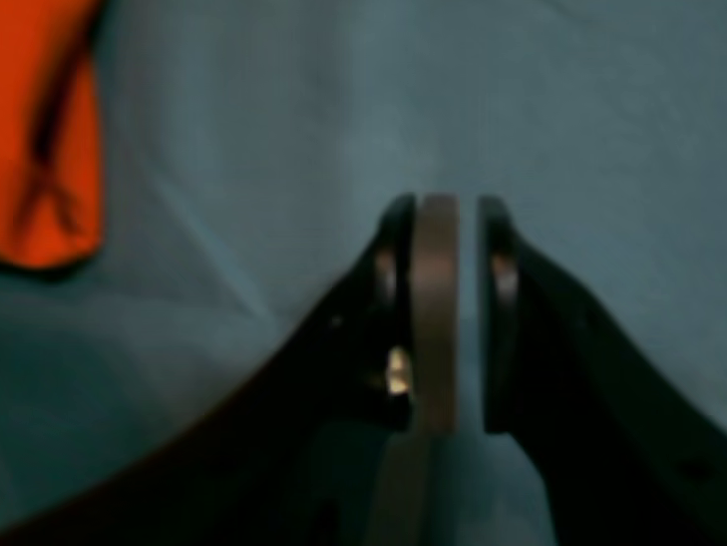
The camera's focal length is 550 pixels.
> Straight-line distance, point (232, 239) to point (666, 76)? Use mm.
approx 137 mm
> Is the camera closer to point (666, 76) than to point (265, 120)?
Yes
> quick q: point (232, 239) under 79 mm from the cam?
No
> Am I right that point (224, 184) is closer to the camera than point (523, 93), or not?
No
> Give the depth of point (577, 136) relative to the camera. Use mm.
Approximately 129 mm.
> What's the spatial distance between point (265, 120) and point (523, 93)? Use mm.
About 83 mm apart.
> the depth at point (346, 198)? Use mm.
Point (346, 198) sits about 165 mm away.
> Please compute the straight-line distance between point (224, 184) and point (577, 136). Use mm.
Looks like 115 mm.
